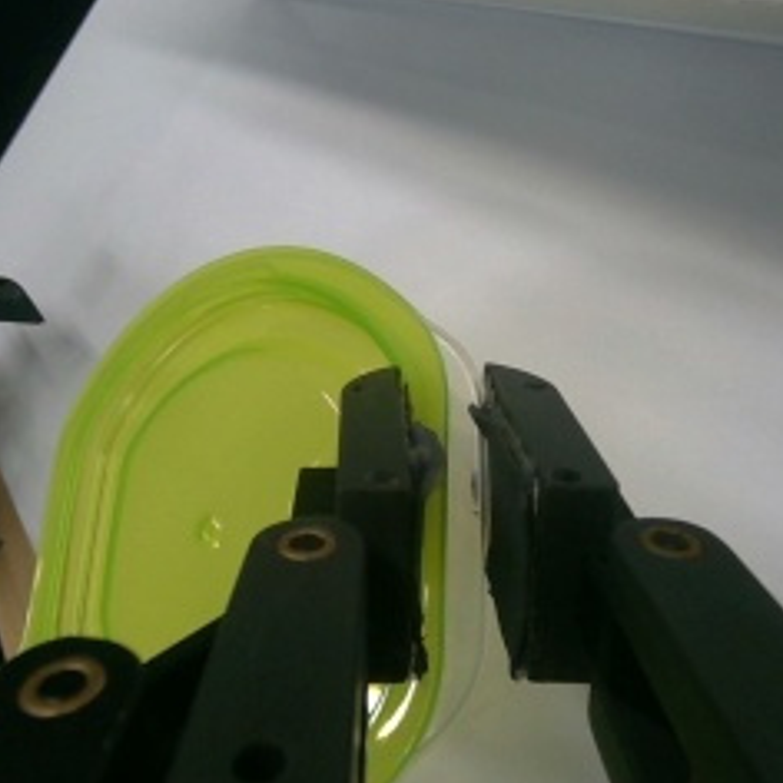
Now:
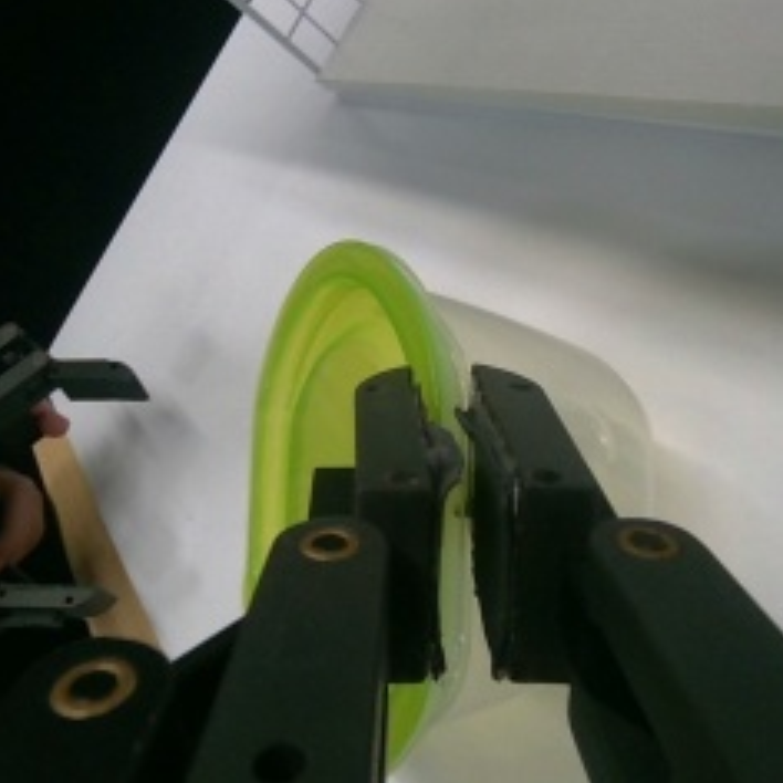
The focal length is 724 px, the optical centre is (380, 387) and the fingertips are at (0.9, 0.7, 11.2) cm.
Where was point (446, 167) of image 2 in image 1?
[383, 71]
